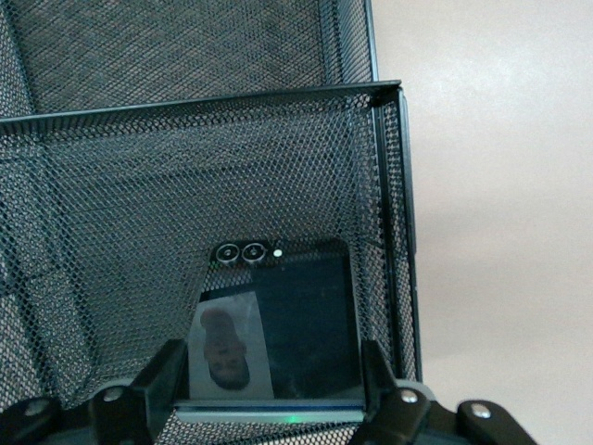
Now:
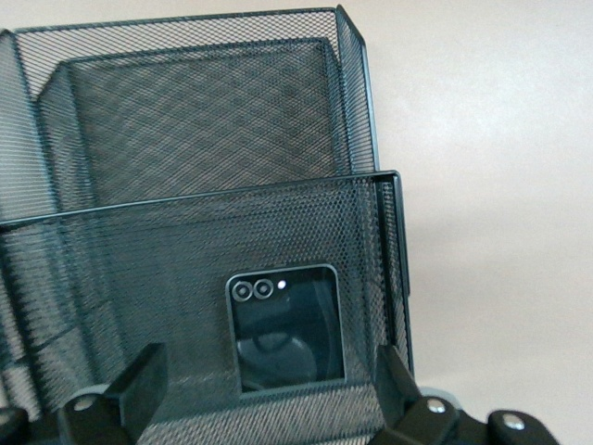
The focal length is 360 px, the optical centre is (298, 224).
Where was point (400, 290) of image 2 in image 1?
[405, 244]
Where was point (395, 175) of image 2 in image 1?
[399, 89]
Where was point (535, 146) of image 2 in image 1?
[558, 91]
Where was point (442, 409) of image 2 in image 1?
on the gripper
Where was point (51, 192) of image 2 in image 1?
out of view
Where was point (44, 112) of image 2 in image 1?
out of view
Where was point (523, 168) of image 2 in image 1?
[544, 118]
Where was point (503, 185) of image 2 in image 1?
[520, 138]
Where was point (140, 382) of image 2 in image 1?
on the gripper
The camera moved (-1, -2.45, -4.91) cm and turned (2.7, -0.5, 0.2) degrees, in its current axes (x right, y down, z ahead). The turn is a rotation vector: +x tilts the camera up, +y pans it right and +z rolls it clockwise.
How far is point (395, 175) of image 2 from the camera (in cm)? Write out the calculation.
Same point in image 1: (399, 89)
Lens distortion: small
With the camera's turn undone = (399, 89) rotated by (-2.7, 0.5, -0.2) degrees = (400, 107)
Disparity in y = 107 - 175 = -68 px
Pixels from centre = 107 - 224 = -117 px
Depth = (focal length * move down - pixels from centre * move ahead) / disparity = (360 * (-2.45) - (-117) * (-4.91)) / (-68) = (-882 - 574.47) / (-68) = -1456.47 / (-68) = 21.4 cm
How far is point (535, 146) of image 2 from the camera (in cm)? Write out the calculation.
Same point in image 1: (558, 91)
Lens distortion: small
With the camera's turn undone = (558, 91) rotated by (-2.7, 0.5, -0.2) degrees = (558, 108)
Disparity in y = 108 - 146 = -38 px
Pixels from centre = 108 - 224 = -116 px
Depth = (focal length * move down - pixels from centre * move ahead) / disparity = (360 * (-2.45) - (-116) * (-4.91)) / (-38) = (-882 - 569.56) / (-38) = -1451.56 / (-38) = 38.2 cm
